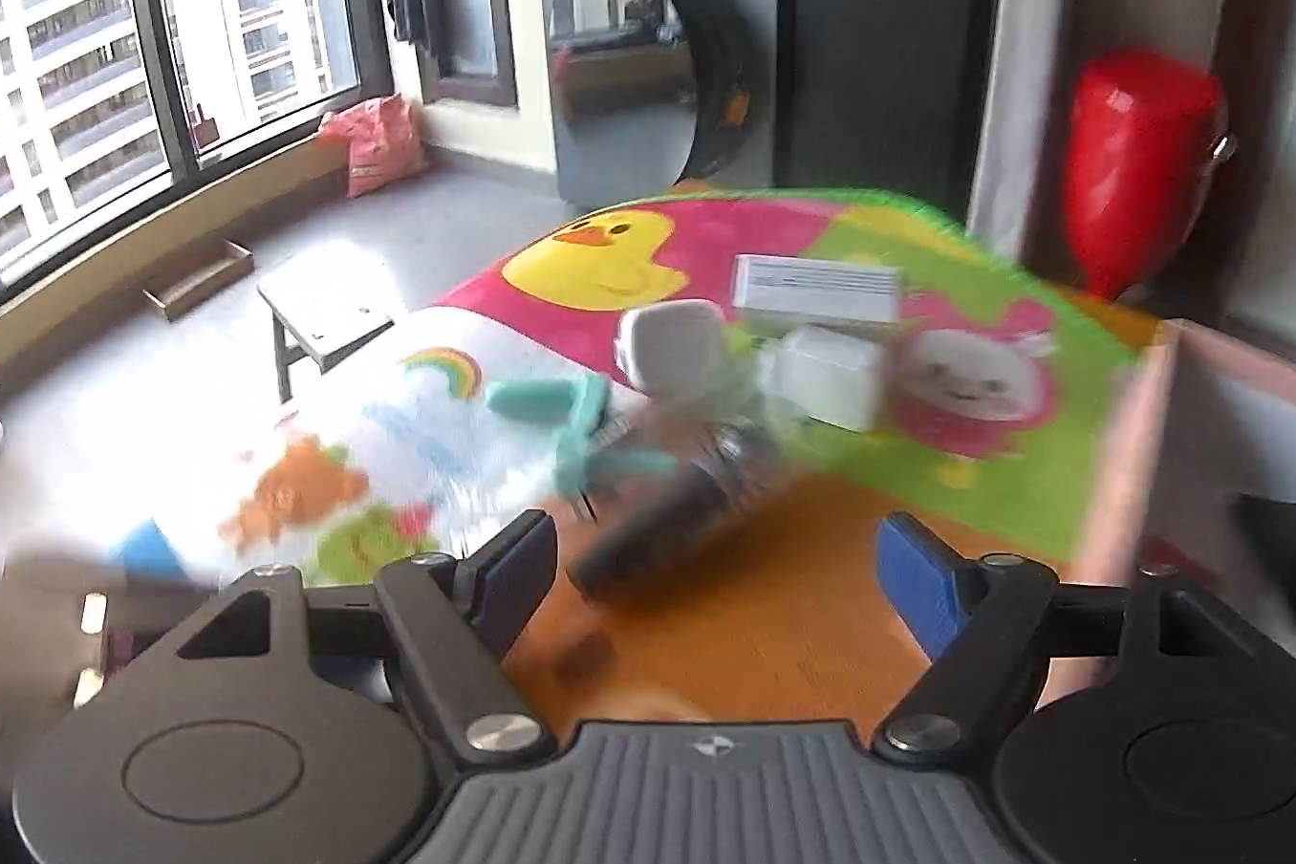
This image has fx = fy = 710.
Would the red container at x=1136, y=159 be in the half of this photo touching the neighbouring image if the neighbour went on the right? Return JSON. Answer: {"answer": "yes"}
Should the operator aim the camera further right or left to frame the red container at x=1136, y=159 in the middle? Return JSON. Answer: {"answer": "right"}
